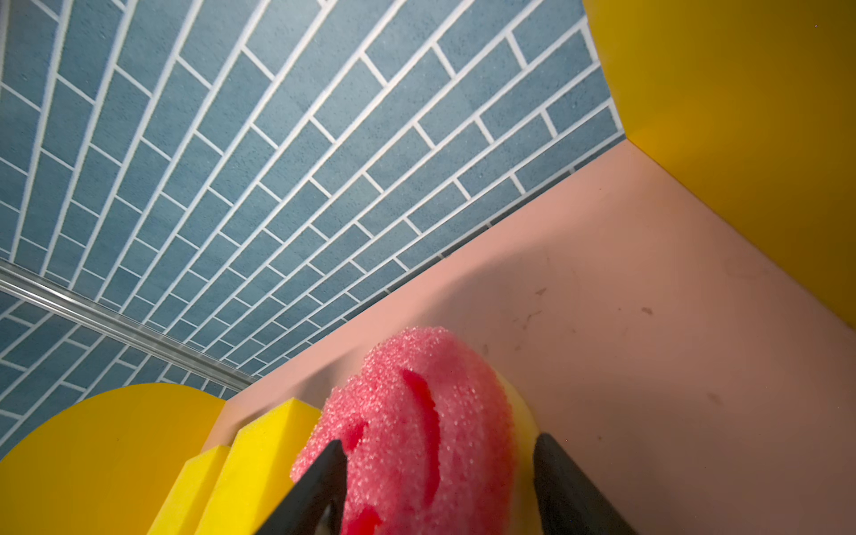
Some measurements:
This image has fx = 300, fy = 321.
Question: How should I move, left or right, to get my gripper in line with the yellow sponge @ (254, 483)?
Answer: Left.

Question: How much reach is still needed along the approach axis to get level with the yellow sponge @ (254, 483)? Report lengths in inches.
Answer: Around 1.8 in.

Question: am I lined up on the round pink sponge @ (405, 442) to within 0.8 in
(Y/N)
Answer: Y.

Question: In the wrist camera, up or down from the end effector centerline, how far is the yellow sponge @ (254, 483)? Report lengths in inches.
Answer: Down: 3.5 in.

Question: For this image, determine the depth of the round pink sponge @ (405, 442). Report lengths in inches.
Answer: Around 3.9 in.

